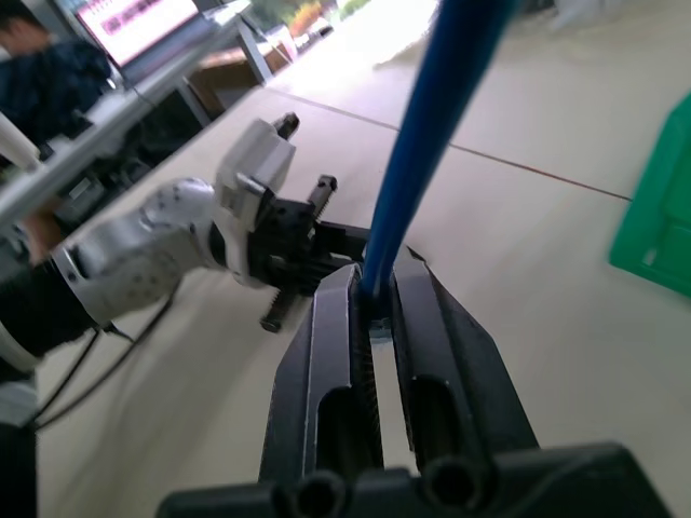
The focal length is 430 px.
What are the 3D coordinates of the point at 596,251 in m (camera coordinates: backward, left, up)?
(-0.232, -0.141, 0.004)

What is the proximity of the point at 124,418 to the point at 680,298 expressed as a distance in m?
0.35

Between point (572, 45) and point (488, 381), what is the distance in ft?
1.40

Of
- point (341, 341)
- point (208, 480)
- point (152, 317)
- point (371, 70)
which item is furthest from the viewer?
point (371, 70)

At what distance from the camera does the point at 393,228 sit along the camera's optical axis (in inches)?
2.67

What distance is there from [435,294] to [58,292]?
0.30 metres

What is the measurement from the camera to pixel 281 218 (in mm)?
271

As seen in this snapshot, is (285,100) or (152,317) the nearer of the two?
(152,317)

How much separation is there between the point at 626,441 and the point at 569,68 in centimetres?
31.7

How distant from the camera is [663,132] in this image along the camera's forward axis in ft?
0.69

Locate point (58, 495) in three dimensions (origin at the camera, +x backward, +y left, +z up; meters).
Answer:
(-0.286, 0.191, -0.161)

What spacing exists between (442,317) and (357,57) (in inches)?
23.88

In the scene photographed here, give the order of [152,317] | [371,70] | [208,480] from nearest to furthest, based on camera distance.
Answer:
[208,480]
[152,317]
[371,70]

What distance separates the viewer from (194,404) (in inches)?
11.50

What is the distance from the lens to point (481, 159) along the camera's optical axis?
0.32 meters

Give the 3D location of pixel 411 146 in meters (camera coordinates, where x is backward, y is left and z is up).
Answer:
(-0.061, -0.010, 0.016)

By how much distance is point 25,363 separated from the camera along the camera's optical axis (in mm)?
293

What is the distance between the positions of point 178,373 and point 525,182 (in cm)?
28.3

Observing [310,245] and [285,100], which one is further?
[285,100]

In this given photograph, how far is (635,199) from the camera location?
0.705ft

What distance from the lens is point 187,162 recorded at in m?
0.63

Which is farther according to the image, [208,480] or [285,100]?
[285,100]

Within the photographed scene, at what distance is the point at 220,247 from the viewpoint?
28.8cm
